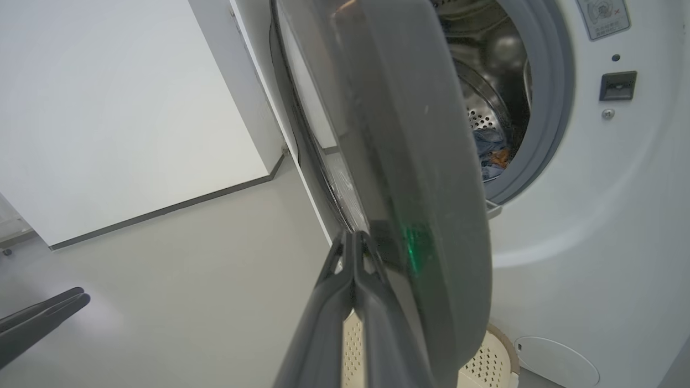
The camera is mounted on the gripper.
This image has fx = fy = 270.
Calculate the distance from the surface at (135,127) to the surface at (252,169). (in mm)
623 millimetres
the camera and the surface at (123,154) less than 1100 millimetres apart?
no
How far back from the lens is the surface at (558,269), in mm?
276 millimetres
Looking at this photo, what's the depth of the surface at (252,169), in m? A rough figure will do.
1.48 metres
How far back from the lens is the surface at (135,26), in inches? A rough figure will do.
45 inches
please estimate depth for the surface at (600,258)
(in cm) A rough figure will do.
24 centimetres
